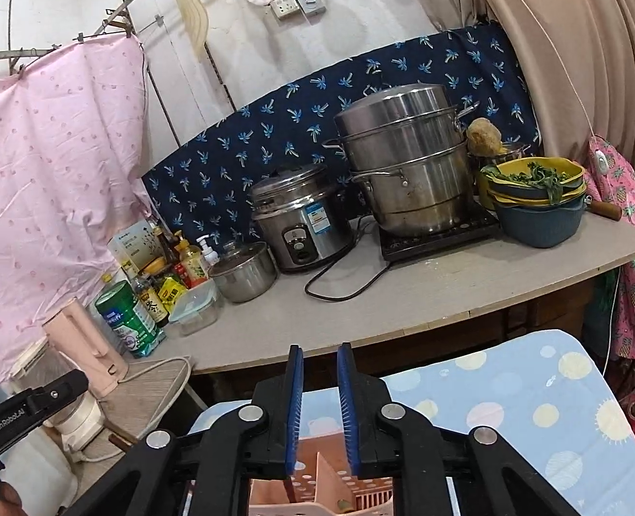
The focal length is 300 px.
Q: Of the spot at column 329, row 350 and the spot at column 338, row 301, which is a longer way from the camera?
A: The spot at column 338, row 301 is further.
Q: Is the spot at column 437, row 299 more remote from the camera than the spot at column 170, row 122? Reply YES or NO.
A: NO
Q: Is it the case that the spot at column 551, row 185 lies farther from the camera than the spot at column 493, row 112? Reply YES or NO.
A: NO
Q: Does the spot at column 246, row 198 lie beyond 1500 millimeters of the camera? Reply YES or NO.
A: NO
Q: What is the true 3D distance from the spot at column 170, row 122 to the spot at column 437, row 299?
A: Straight line: 1193 millimeters.
